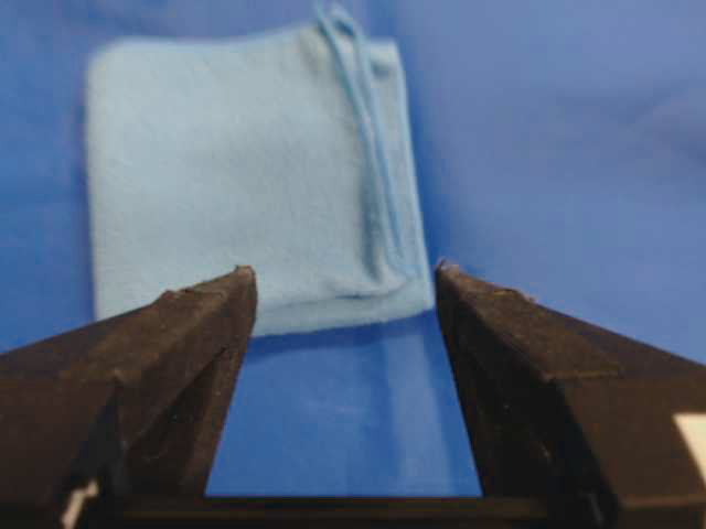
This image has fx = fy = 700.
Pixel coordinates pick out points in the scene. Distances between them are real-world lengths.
**Question:** How long would a straight line from pixel (214,119) to pixel (59,450) be?
**Answer:** A string stretched from pixel (214,119) to pixel (59,450) would measure 23.7 centimeters.

**Question:** How long would a straight line from pixel (86,55) to pixel (534,508) be?
**Answer:** A string stretched from pixel (86,55) to pixel (534,508) would measure 32.0 centimeters.

**Question:** How long would a straight line from pixel (421,270) to pixel (264,182) be?
**Answer:** A string stretched from pixel (421,270) to pixel (264,182) would measure 7.6 centimeters.

